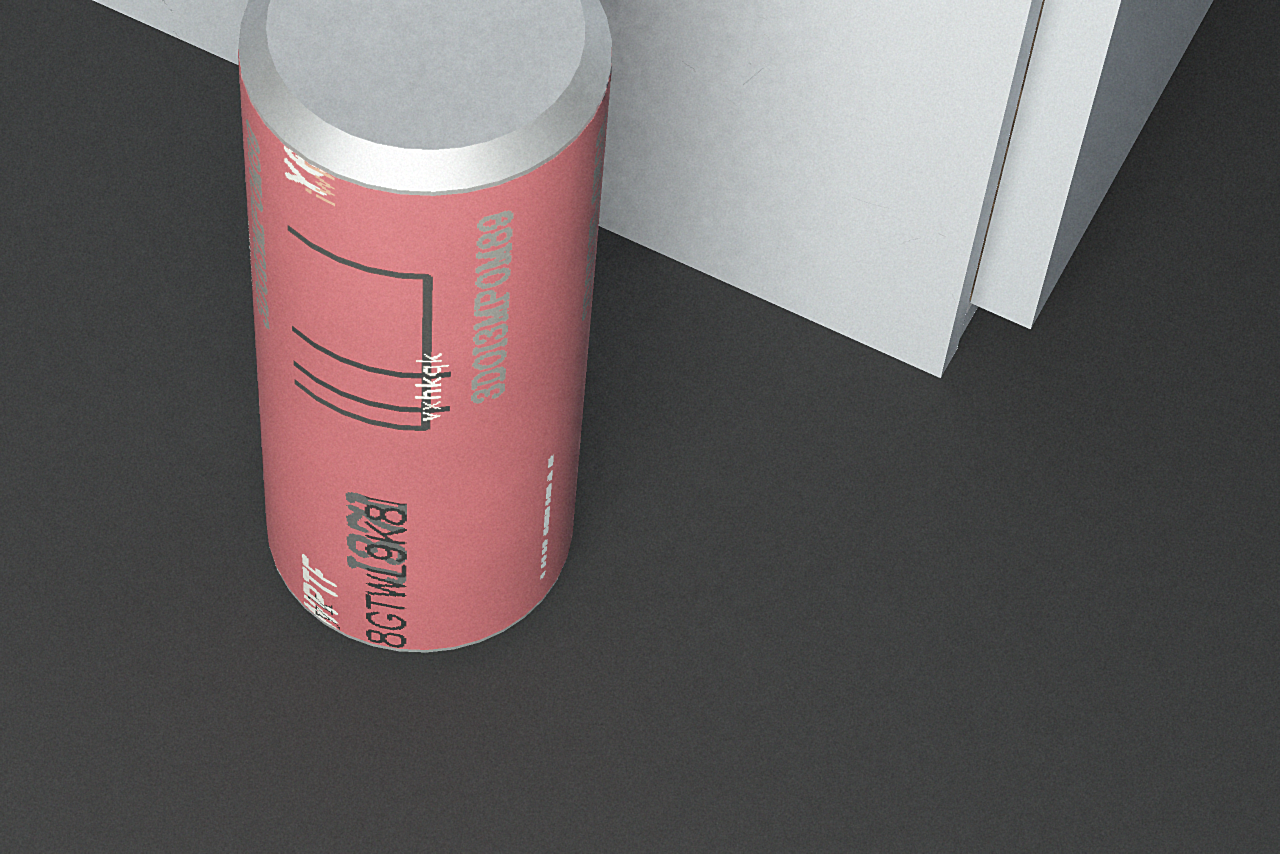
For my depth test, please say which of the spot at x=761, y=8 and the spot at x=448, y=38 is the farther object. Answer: the spot at x=761, y=8
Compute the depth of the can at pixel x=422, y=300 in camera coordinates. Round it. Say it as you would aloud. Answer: forty-seven centimetres
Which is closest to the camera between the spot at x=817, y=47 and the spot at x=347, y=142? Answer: the spot at x=347, y=142
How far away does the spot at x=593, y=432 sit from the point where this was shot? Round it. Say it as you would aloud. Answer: fifty-nine centimetres
